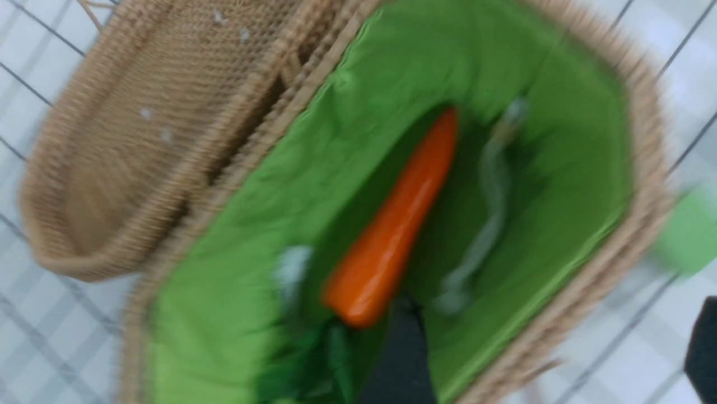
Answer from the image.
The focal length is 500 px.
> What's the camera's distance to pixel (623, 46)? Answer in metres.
0.191
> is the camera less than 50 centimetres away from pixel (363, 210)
Yep.
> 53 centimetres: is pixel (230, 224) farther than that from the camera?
Nope.
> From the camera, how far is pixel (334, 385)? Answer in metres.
0.317
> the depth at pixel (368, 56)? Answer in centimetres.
23.9
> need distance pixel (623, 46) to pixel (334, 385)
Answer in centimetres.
24.2
